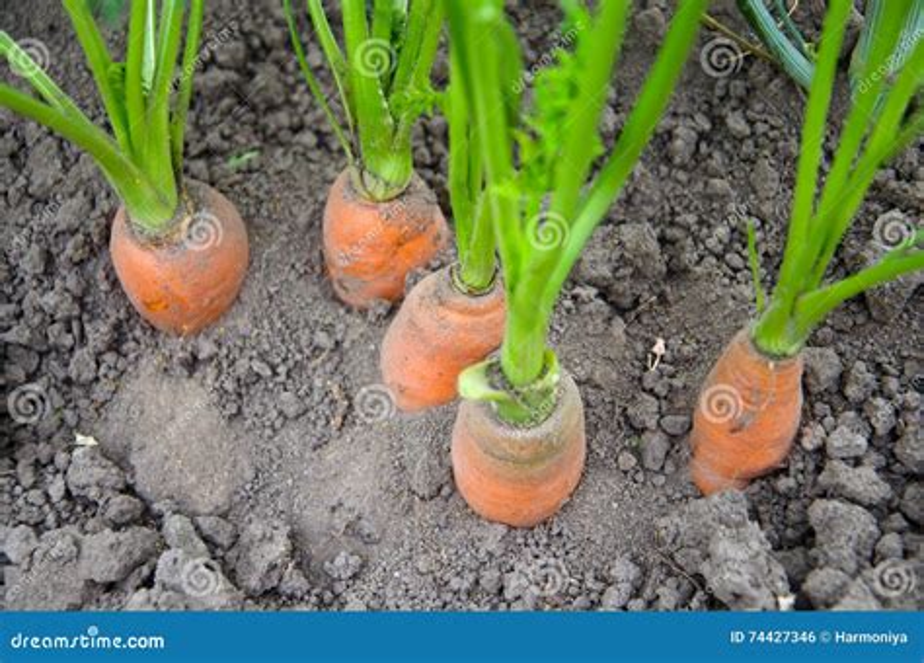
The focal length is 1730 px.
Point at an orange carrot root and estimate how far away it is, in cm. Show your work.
Pixel: (745, 416)
Edge pixels: (714, 492), (767, 357)
Size in the image = √((767 - 714)² + (492 - 357)²) = 145 px
True size ≈ 5.0 cm
Distance from the camera = focal length × true size / size in the image = 1730 × 5.0 / 145 = 59.7 cm
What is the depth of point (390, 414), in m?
0.642
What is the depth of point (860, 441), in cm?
60.5
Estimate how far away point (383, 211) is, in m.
0.640
